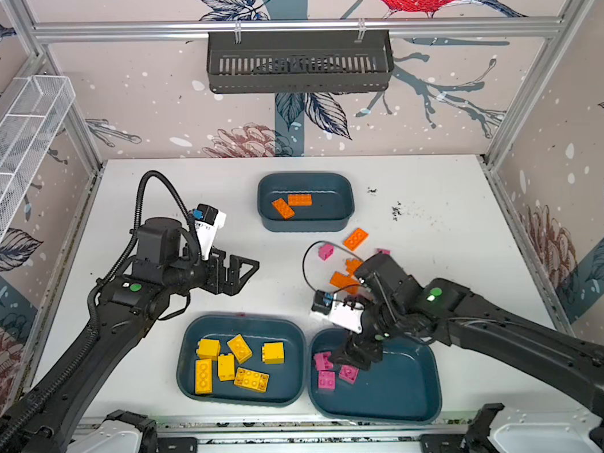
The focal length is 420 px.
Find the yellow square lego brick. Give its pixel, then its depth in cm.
(273, 352), 85.0 cm
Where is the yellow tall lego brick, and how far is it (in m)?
(226, 362), 0.842 m
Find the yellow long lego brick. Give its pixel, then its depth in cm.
(203, 368), 85.1 cm
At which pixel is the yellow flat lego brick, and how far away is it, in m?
(237, 345), 0.876 m
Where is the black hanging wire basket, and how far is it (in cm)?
(259, 62), 110.3 cm
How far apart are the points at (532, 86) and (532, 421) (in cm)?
83.2
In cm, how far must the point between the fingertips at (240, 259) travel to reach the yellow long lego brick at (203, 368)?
24.7
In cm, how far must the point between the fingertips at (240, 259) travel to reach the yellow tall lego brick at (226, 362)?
22.0
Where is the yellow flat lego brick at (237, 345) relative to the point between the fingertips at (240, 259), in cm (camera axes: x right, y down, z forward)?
-1.3, 19.2, 7.1
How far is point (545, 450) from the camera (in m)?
0.557
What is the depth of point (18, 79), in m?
0.916
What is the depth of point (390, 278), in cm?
63.8
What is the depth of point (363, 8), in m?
0.962
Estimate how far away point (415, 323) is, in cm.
58.7
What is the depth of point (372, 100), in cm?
115.5
